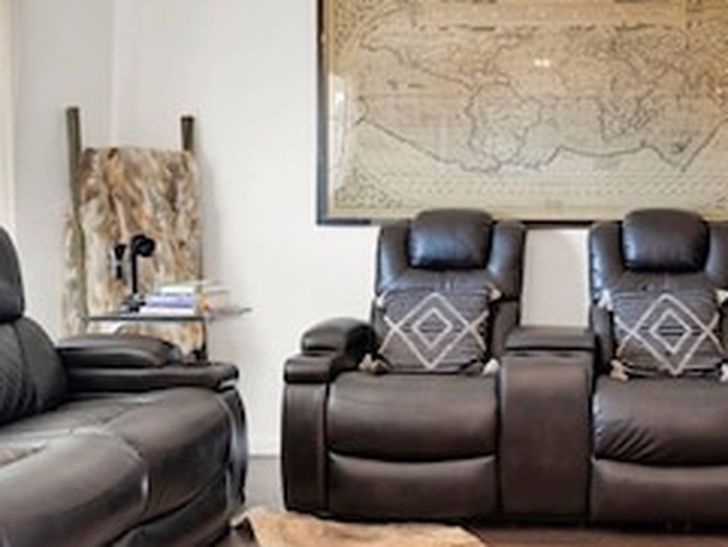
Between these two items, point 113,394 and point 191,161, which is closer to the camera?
point 113,394

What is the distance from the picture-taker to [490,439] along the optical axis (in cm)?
306

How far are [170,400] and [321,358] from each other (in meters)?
0.54

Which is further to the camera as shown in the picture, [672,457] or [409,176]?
[409,176]

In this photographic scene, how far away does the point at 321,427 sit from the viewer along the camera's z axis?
3205 millimetres

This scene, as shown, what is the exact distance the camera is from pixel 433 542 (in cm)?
293

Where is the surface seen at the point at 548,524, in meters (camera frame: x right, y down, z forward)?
(0.66, 0.86, 3.08)

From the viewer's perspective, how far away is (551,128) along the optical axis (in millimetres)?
3807

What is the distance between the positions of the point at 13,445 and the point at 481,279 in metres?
1.79

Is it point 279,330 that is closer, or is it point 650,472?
point 650,472

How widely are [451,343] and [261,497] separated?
0.91 m

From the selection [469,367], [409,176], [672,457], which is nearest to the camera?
[672,457]

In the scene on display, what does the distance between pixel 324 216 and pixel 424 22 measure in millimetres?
994

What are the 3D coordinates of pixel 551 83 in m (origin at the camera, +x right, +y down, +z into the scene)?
(0.84, -0.85, 3.79)

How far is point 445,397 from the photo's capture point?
310 centimetres

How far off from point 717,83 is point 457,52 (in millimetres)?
1172

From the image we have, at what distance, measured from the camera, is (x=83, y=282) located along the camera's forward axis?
4081 millimetres

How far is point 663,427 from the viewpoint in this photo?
286 centimetres

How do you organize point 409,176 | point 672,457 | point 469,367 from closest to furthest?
point 672,457, point 469,367, point 409,176

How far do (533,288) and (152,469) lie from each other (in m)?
1.95

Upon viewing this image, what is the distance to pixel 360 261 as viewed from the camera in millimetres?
4151

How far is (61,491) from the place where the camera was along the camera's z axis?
7.18 feet

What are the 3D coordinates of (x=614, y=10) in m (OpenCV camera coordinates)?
(1.11, -1.17, 3.68)
